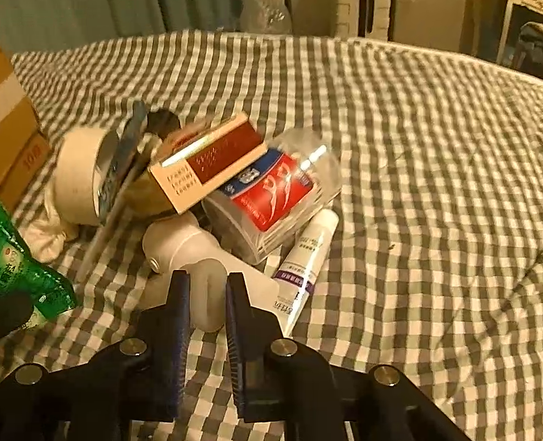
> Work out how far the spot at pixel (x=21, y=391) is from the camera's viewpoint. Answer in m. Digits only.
0.05
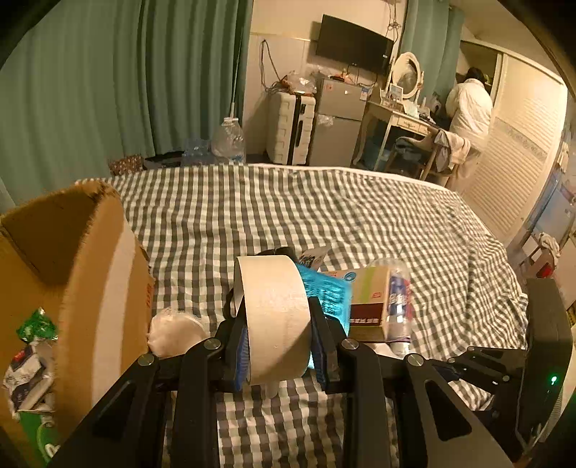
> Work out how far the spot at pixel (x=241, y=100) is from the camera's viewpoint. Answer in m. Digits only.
1.55
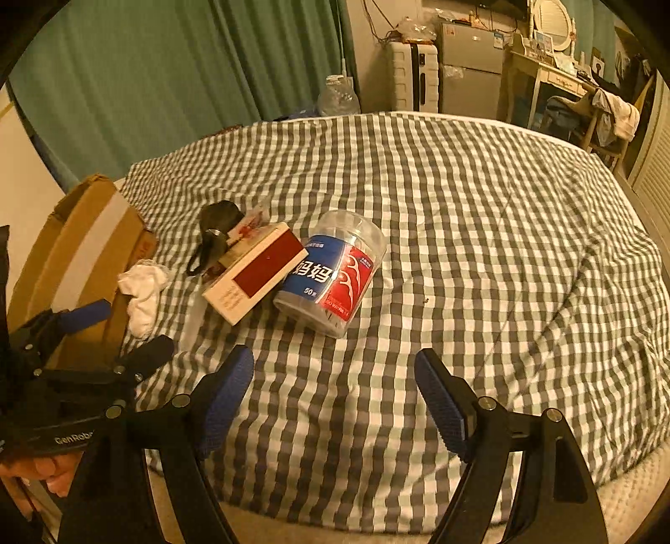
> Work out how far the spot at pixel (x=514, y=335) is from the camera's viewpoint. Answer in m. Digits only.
0.18
